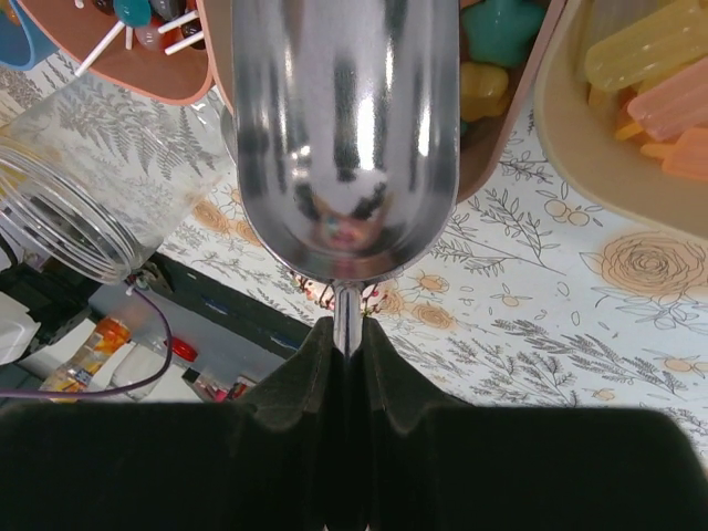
Looking at the spot at pixel (592, 62) and the spot at pixel (292, 394), what sits nearer the lens is the spot at pixel (292, 394).
The picture puts the spot at pixel (339, 353) at a depth of 4 inches.
The camera sees the spot at pixel (51, 381) at a depth of 32 inches.
The picture puts the spot at pixel (538, 180) at a depth of 7 inches.
